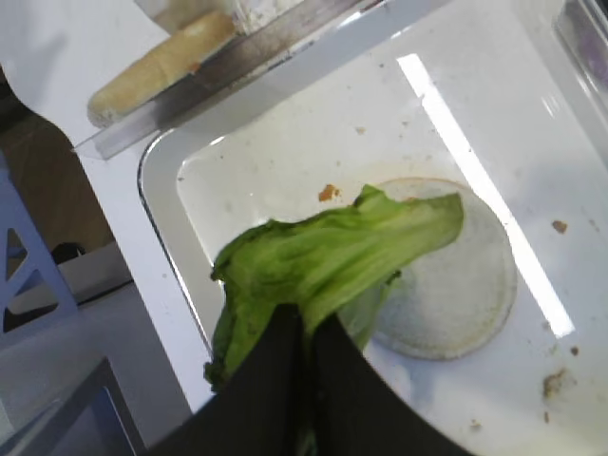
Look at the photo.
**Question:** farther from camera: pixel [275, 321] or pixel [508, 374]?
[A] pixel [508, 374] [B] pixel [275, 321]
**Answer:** [A] pixel [508, 374]

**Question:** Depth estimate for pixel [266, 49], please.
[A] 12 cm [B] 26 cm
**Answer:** [B] 26 cm

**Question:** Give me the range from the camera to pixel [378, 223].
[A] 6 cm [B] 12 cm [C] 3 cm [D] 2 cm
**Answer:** [B] 12 cm

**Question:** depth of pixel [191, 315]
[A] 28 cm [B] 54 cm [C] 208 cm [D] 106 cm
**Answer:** [A] 28 cm

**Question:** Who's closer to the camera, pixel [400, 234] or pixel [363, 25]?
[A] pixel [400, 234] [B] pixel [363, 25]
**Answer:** [A] pixel [400, 234]

